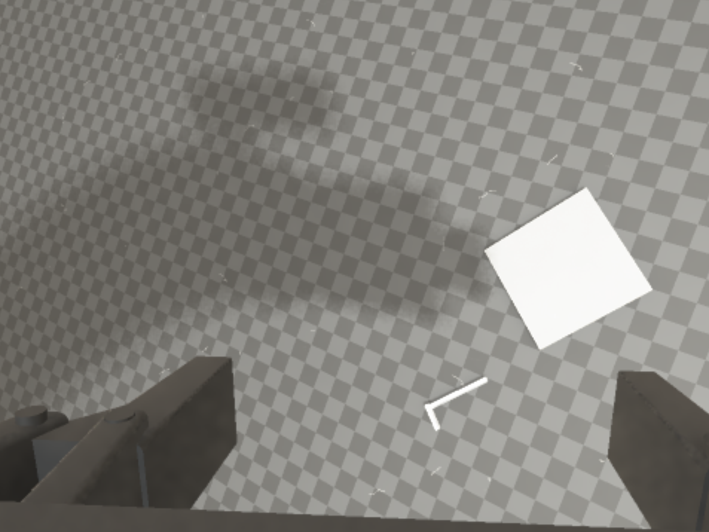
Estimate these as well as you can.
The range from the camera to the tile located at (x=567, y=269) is 9.7 in.
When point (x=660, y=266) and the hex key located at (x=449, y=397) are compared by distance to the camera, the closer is point (x=660, y=266).
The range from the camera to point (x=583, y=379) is 9.4 in.
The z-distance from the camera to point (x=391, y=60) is 12.4 in.
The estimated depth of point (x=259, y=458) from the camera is 12.5 in.
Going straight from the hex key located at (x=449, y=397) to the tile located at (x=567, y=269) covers 3.4 in.
